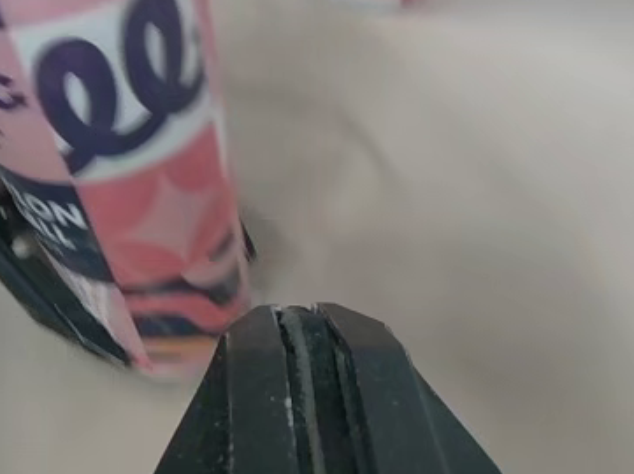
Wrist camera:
Of the spot at (364, 28) and the held tube seen at (88, 106), the one nearer the lens is the held tube seen at (88, 106).
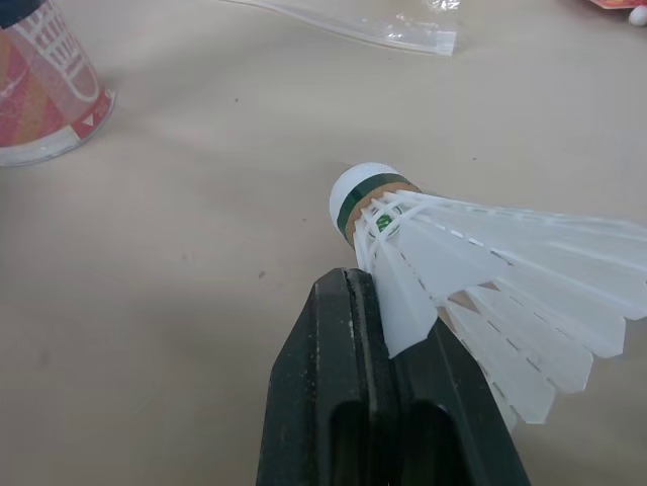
Of the spot at (199, 222) and the spot at (10, 151), the one nearer the lens is the spot at (199, 222).
